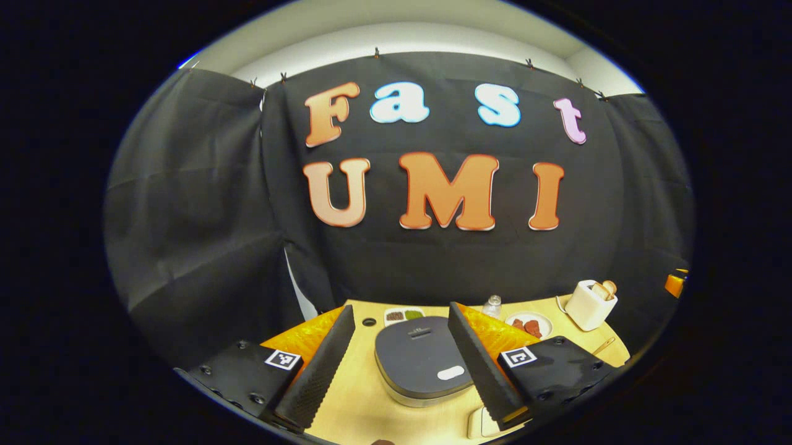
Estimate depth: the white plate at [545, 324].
498 mm

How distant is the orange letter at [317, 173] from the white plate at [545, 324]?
1175 mm

